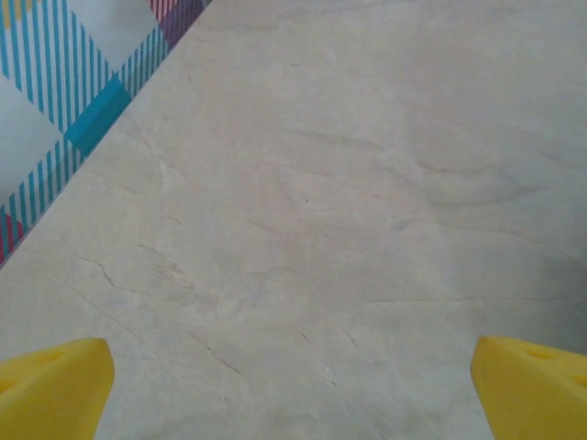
i need the depth for point (380, 261)
A) 87.9 in
B) 40.0 in
C) 8.3 in
D) 18.2 in
=> C)
i need the depth for point (339, 125)
A) 10.6 in
B) 6.4 in
=> A)
i need the depth for point (561, 291)
A) 7.3 in
B) 4.0 in
=> A)
i need the depth for point (150, 107)
A) 12.5 in
B) 23.1 in
=> A)
i need the depth for point (479, 63)
A) 19.4 in
B) 3.3 in
C) 10.8 in
D) 6.0 in
=> C)
i need the depth for point (106, 372)
A) 1.6 in
B) 1.1 in
C) 2.4 in
D) 3.6 in
=> D)
